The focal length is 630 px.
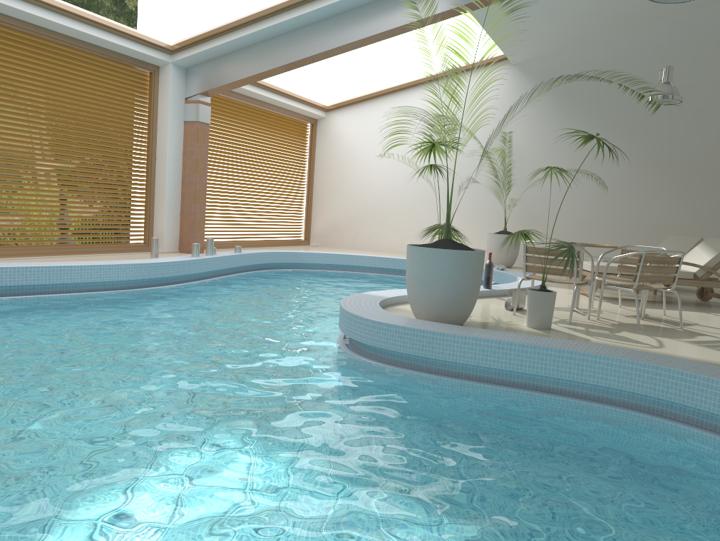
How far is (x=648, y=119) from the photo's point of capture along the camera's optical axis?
1211cm

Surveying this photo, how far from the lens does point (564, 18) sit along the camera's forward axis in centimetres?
1088

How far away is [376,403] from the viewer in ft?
12.6

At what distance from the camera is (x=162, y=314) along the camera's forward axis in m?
6.33

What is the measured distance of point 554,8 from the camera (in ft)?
34.1

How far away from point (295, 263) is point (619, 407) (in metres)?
8.30

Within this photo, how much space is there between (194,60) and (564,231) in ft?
25.5

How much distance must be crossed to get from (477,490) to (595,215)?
10931 millimetres

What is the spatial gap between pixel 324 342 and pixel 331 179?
32.5 ft

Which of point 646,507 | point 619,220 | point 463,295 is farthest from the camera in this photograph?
point 619,220

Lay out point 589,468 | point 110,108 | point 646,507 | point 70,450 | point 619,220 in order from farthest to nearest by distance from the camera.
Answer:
point 619,220
point 110,108
point 589,468
point 70,450
point 646,507

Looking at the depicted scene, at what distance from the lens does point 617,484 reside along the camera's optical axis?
9.46 feet

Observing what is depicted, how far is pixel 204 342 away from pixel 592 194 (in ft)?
31.9

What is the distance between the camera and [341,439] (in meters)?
3.21

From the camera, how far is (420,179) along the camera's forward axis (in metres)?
14.1

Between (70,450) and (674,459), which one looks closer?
(70,450)

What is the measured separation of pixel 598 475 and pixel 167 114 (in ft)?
29.7

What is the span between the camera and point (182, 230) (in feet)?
35.0

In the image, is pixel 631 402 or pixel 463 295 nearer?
pixel 631 402

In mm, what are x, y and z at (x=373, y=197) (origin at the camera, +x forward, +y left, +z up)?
(14563, -319, 1684)

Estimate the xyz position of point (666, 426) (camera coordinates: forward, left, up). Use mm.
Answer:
(3792, -1839, -933)

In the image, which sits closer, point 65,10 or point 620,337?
point 620,337

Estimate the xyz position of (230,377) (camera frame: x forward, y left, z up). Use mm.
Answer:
(4198, 860, -712)
